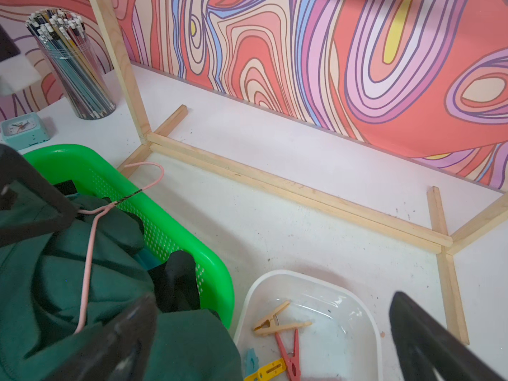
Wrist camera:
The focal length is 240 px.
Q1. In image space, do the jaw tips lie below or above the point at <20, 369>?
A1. Above.

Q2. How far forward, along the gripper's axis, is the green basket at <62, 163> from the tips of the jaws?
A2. ~27.5 cm.

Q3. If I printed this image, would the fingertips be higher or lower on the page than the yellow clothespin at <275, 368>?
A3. Higher.

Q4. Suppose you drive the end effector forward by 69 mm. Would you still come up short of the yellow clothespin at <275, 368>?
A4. Yes.

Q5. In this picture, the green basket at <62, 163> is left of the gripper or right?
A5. Left.

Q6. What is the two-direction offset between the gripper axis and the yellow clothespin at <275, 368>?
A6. 0.4 cm left, 24.9 cm down.

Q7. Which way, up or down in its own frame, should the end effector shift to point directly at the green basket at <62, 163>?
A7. Down.

